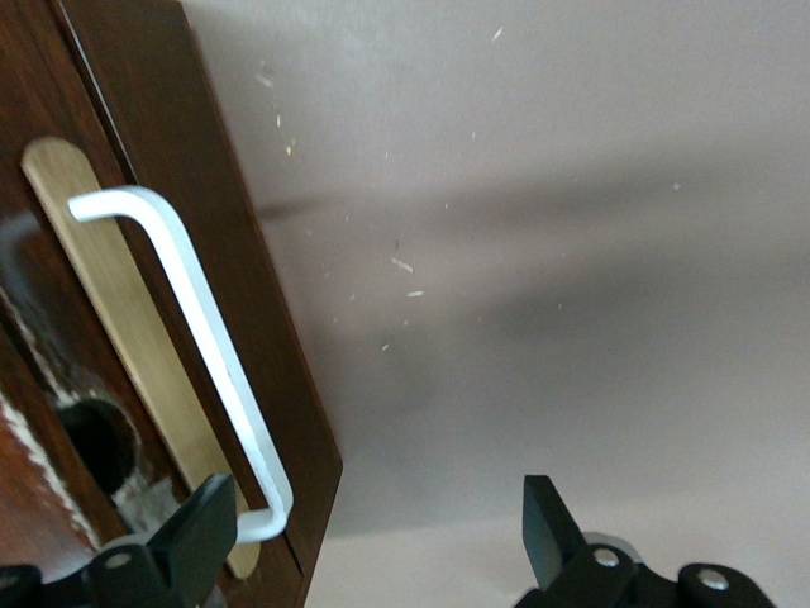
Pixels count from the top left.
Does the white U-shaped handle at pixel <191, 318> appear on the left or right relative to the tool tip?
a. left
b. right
a.
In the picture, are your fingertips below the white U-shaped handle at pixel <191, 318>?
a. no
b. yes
b.
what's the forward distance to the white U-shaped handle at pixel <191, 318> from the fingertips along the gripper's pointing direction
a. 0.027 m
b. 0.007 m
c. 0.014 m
a.
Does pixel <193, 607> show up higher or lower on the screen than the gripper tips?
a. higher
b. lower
b.
